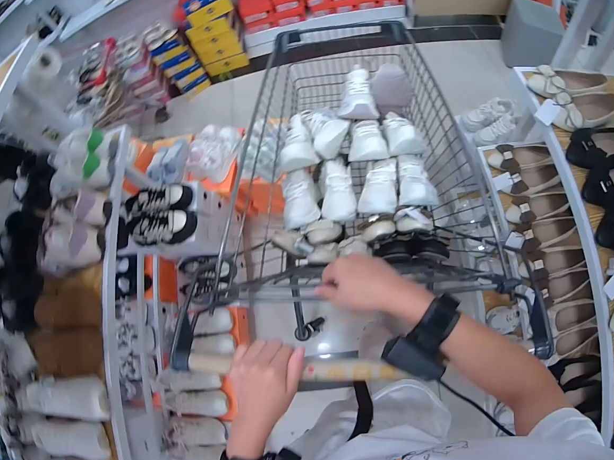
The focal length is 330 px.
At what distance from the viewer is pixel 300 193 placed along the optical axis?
2.626 ft

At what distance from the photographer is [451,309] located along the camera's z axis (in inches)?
12.44

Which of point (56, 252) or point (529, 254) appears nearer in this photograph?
point (56, 252)

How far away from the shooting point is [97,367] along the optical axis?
0.54 metres

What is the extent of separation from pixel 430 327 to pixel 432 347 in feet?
0.08

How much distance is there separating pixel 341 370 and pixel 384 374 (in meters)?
0.05

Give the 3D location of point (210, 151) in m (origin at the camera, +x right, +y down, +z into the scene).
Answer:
(-0.353, -0.286, 1.136)

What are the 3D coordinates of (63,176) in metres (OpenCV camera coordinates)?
(-0.591, -0.130, 0.625)

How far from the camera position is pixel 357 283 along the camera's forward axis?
1.188ft

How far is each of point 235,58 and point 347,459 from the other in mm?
2000

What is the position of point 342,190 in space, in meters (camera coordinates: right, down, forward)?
(0.086, -0.098, 0.793)

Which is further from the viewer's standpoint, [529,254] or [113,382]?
[529,254]

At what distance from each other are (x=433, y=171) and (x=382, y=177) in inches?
5.31

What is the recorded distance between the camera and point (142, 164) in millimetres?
1175

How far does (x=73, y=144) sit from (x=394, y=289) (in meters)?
0.79

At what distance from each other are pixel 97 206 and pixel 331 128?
582mm

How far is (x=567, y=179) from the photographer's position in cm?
49.4

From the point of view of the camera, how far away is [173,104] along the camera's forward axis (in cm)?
178.8

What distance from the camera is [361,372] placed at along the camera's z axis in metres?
0.35

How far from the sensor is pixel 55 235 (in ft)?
1.83
